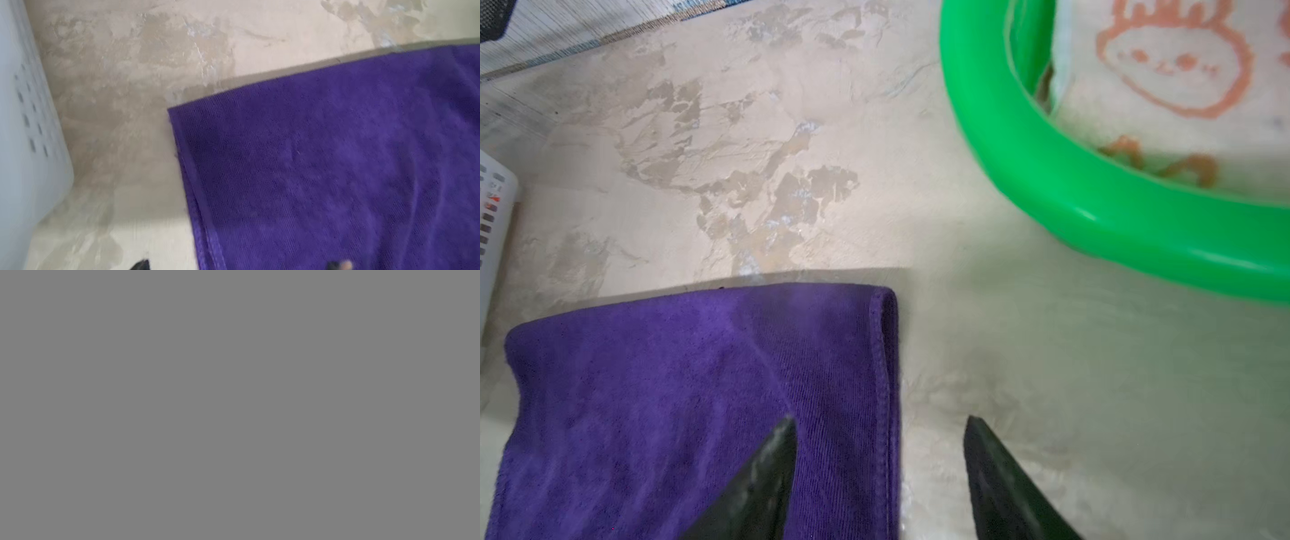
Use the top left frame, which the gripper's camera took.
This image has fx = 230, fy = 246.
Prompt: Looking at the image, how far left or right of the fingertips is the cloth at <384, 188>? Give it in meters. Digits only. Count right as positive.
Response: 0.113

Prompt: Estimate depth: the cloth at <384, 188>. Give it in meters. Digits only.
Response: 0.174

